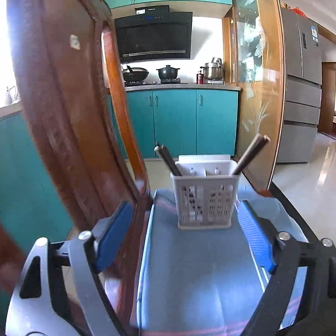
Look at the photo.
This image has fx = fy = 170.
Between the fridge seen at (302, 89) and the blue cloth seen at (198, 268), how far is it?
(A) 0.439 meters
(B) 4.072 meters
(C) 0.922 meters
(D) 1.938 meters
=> D
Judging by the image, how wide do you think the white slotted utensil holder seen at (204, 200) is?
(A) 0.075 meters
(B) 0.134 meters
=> B
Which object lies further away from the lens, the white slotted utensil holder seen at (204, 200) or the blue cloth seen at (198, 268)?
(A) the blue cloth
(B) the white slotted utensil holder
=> B
